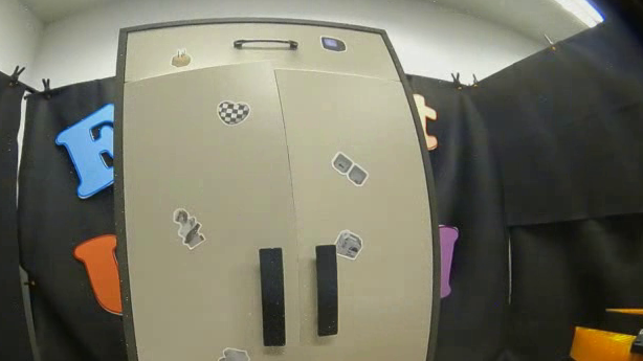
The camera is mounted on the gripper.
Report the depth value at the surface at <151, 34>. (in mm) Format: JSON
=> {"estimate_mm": 572}
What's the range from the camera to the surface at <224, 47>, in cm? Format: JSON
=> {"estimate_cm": 60.0}
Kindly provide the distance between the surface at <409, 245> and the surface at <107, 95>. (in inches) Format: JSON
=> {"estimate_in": 46.5}
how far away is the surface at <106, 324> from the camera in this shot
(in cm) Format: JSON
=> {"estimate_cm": 88.2}
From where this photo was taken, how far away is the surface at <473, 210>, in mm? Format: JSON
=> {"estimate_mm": 1299}
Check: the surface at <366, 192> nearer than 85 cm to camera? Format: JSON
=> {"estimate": true}
